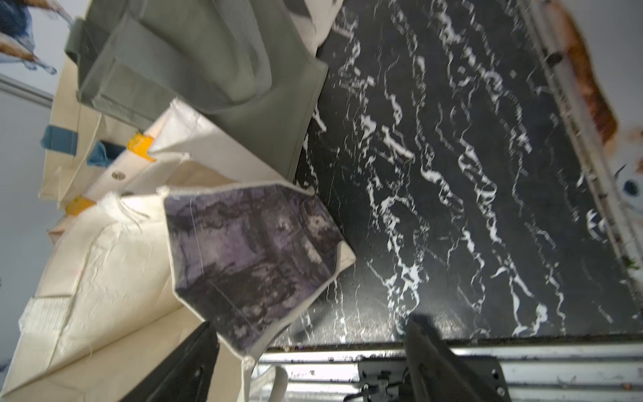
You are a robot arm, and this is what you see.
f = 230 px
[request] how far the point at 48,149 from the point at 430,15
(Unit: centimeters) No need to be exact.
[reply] 67cm
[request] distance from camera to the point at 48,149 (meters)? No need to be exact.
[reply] 0.36m
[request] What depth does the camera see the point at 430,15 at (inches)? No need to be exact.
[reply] 15in
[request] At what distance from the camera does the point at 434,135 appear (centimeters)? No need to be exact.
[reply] 37cm
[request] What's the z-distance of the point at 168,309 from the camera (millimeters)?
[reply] 396mm
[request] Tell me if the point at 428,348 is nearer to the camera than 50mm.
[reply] no
